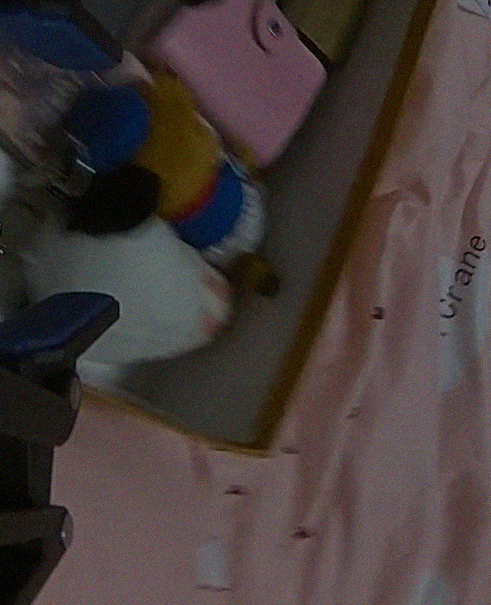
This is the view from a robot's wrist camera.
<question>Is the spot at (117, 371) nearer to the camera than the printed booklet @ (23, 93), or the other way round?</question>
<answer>the printed booklet @ (23, 93)</answer>
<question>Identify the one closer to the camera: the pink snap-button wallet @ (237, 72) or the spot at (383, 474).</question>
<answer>the pink snap-button wallet @ (237, 72)</answer>
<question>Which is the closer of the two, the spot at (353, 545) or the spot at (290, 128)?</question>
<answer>the spot at (290, 128)</answer>
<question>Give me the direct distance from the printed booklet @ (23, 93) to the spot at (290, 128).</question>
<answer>15.9 cm</answer>
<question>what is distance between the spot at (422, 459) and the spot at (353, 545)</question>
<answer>9.8 cm</answer>
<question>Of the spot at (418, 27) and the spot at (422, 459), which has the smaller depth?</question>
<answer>the spot at (418, 27)</answer>
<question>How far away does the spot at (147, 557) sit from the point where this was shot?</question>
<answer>31.6 cm</answer>
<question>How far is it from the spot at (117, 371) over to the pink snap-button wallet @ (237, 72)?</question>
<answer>18.5 cm</answer>
